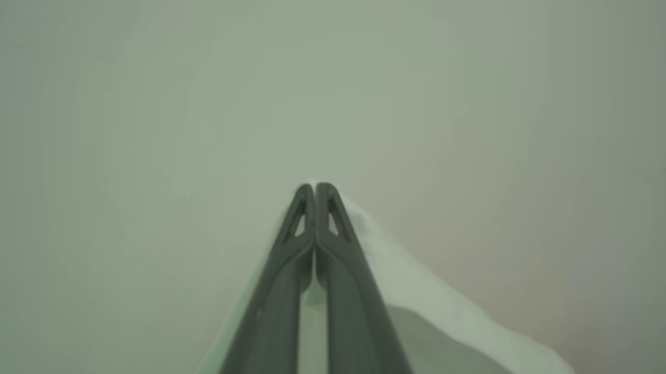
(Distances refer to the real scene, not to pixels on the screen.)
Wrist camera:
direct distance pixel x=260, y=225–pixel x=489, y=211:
23.9 centimeters
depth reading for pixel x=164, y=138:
21.5 centimeters
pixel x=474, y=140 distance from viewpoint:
33.1 centimeters
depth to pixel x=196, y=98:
22.2 centimeters
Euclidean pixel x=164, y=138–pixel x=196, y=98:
3.6 centimeters
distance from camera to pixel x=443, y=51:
35.1 centimeters
